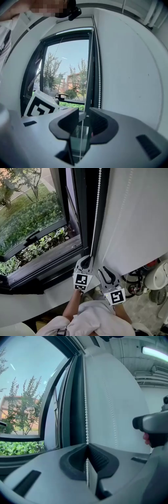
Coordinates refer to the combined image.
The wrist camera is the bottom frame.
How much further from the lens than the spot at pixel (117, 387) is the spot at pixel (74, 389)?
54 millimetres
How far is the spot at pixel (77, 436) from where the picture was taken?
164 millimetres
Work out how far the spot at pixel (74, 389) is from the spot at pixel (117, 387).
181 millimetres
the depth at the spot at pixel (69, 442)?
153 millimetres
I'd like the distance from the camera to the spot at pixel (65, 394).
159 millimetres
How far is the spot at pixel (67, 442) from me, looking through this camera?
145 millimetres
